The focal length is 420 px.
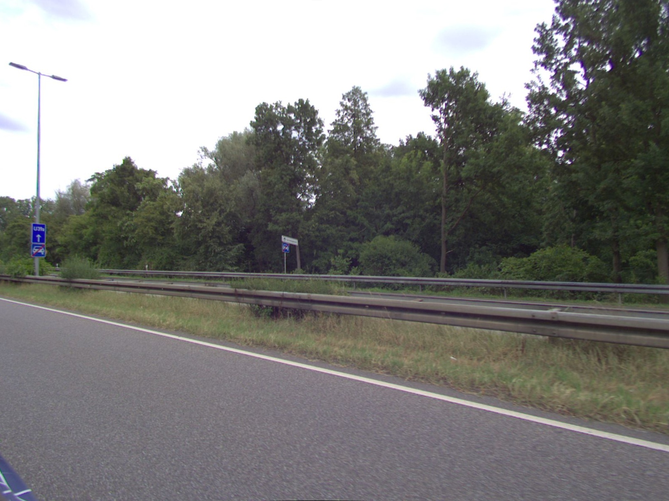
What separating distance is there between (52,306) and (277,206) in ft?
79.4

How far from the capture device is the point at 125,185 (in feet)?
170

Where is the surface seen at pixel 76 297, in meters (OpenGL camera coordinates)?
(-8.62, -1.51, -13.64)

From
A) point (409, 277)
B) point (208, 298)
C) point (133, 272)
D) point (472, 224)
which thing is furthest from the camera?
point (133, 272)

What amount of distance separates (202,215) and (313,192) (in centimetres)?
1211

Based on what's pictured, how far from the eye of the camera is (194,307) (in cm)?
965

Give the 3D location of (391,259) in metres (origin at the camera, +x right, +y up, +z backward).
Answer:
(3.49, -0.54, -25.96)

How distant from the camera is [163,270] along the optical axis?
43875 millimetres

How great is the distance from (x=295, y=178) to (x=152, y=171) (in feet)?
100

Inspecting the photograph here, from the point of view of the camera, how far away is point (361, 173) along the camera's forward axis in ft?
147

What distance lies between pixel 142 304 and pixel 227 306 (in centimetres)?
295

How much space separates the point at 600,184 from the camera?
607 inches

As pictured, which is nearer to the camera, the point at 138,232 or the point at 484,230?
the point at 484,230

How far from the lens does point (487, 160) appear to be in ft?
88.7

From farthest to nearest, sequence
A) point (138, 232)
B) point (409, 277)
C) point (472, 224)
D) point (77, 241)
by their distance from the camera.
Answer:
1. point (77, 241)
2. point (138, 232)
3. point (472, 224)
4. point (409, 277)

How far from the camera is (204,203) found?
37.1 meters

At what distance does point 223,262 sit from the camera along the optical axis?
121 ft

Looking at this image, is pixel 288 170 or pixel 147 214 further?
pixel 147 214

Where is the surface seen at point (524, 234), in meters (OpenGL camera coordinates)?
(17.90, 1.52, -39.89)

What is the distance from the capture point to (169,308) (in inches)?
397

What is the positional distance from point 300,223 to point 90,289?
21346mm

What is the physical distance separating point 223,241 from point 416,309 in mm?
32948
